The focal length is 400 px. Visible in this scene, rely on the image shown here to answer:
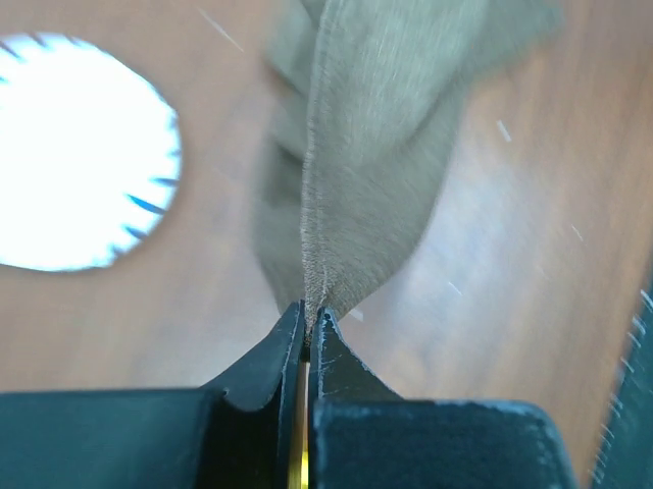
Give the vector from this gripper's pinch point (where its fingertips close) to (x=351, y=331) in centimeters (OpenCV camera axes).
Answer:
(2.4, 4.9, 20.1)

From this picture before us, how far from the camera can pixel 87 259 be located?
0.356m

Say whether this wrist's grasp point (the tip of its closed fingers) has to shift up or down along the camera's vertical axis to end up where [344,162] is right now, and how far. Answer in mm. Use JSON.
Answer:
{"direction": "up", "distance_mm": 97}

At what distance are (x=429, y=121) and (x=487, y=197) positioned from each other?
88 mm

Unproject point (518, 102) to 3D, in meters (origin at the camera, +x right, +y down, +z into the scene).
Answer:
(0.178, -0.140, 0.379)

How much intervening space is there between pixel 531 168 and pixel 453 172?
0.073 metres

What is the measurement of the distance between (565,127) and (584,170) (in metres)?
0.044

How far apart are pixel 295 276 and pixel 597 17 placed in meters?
0.392

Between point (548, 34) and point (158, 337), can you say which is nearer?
point (158, 337)

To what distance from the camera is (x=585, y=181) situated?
36.6cm

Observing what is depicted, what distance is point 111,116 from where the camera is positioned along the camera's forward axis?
1.238ft

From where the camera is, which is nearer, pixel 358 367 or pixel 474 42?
pixel 358 367

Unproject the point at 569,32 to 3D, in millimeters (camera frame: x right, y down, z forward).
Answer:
(234, -214, 389)

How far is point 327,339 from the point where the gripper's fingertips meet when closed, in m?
0.044

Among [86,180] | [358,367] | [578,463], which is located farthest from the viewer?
[86,180]

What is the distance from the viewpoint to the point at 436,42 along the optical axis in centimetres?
36.4

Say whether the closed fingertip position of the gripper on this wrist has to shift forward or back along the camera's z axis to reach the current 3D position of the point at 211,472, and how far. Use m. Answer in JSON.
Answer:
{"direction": "back", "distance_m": 0.112}

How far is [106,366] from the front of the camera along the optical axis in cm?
34.9

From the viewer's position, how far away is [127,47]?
0.396m

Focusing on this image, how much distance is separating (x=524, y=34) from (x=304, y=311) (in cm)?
39.6

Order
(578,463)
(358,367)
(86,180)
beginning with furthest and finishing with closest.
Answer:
(86,180)
(578,463)
(358,367)

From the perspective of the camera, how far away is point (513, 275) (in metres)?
0.354

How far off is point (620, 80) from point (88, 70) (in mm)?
518

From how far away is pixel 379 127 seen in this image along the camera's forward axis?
0.346 meters

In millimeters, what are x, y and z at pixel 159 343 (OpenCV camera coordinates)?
(-154, 85, 351)

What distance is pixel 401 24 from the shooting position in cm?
36.1

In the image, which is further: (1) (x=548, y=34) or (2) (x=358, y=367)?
(1) (x=548, y=34)
